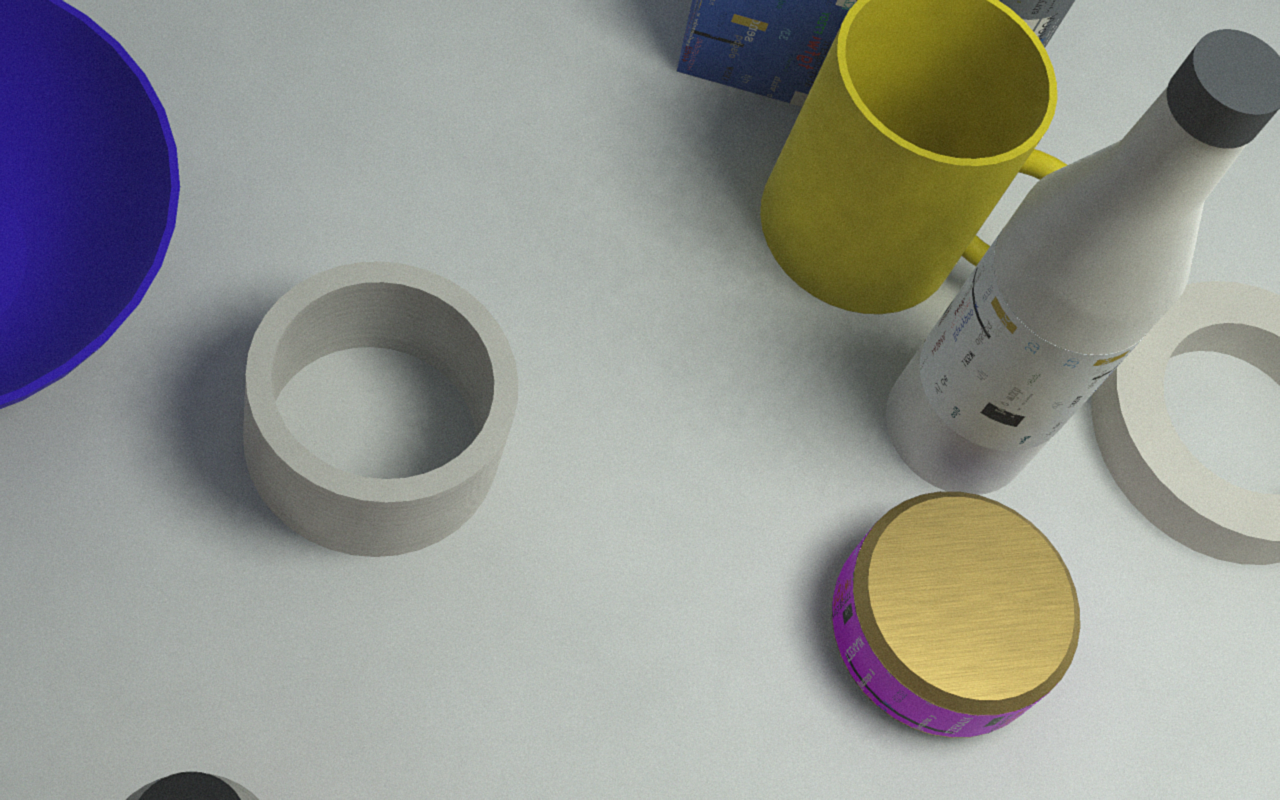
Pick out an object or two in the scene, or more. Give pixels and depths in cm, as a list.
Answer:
- can (955, 614): 65.8 cm

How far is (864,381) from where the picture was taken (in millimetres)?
736

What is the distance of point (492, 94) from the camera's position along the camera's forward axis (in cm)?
76.2

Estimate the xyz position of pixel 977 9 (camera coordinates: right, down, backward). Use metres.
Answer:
(0.127, -0.147, -0.701)

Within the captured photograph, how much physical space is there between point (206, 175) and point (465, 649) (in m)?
0.213

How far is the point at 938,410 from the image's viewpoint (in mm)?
686

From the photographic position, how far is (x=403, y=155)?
2.427 ft

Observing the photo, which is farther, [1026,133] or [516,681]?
[1026,133]

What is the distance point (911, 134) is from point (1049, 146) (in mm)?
76

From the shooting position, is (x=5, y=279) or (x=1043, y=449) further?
(x=1043, y=449)

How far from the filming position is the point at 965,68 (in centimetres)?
72.7

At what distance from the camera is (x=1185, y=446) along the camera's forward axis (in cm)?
72.4

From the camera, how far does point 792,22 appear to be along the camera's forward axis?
0.746 m

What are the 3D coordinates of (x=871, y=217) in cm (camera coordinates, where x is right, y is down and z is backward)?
(8.6, -6.8, -69.4)

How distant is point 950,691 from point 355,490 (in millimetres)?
215

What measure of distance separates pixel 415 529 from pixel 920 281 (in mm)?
227

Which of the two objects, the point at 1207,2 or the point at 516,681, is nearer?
the point at 516,681

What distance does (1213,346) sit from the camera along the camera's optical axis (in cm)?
77.3
